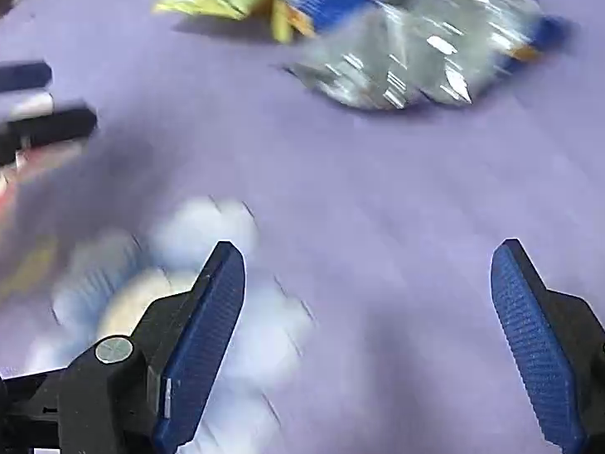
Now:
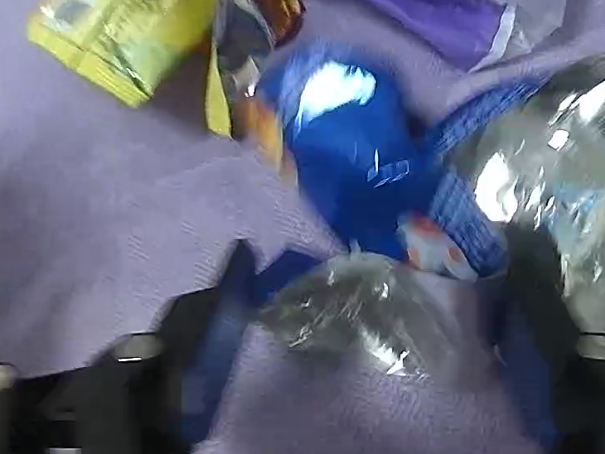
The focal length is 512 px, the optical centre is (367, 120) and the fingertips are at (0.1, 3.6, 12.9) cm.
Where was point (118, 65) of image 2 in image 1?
[225, 4]
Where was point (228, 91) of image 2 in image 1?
[288, 17]
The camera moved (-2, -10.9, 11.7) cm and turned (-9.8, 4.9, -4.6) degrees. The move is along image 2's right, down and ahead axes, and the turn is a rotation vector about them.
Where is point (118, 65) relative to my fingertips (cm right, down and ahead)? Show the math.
Match in image 1: (225, 4)
Lens distortion: large, but it has little effect on this depth
Corrected for the turn = (225, 4) rotated by (9.8, -4.9, 4.6) degrees = (181, -112)
Disparity in y = -112 - 65 = -177 px
Pixels from centre = -112 - 120 = -232 px
Depth = (focal length · move down - pixels from centre · move ahead) / disparity = (512 · (-10.9) - (-232) · 11.7) / (-177) = (-5580.8 - (-2714.4)) / (-177) = -2866.4 / (-177) = 16.2 cm
Right of the camera ≈ -8.7 cm
Down from the camera ≈ -1.9 cm
Offset = (right, down, depth) - fingertips = (-8.7, -1.9, 16.2) - (0.1, 3.6, 12.9) = (-8.8, -5.5, 3.3) cm
If I closed now, would that point be between the fingertips? no
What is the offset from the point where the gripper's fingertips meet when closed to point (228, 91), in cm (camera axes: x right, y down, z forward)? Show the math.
Match in image 1: (288, 17)
Lens distortion: small
Corrected for the turn = (288, 17) rotated by (9.8, -4.9, 4.6) degrees = (250, -89)
Disparity in y = -89 - 91 = -180 px
Pixels from centre = -89 - 120 = -209 px
Depth = (focal length · move down - pixels from centre · move ahead) / disparity = (512 · (-10.9) - (-209) · 11.7) / (-180) = (-5580.8 - (-2445.3)) / (-180) = -3135.5 / (-180) = 17.4 cm
Right of the camera ≈ -4.9 cm
Down from the camera ≈ -1.0 cm
Offset = (right, down, depth) - fingertips = (-4.9, -1.0, 17.4) - (0.1, 3.6, 12.9) = (-5.0, -4.6, 4.5) cm
If I closed now, would that point be between the fingertips? no
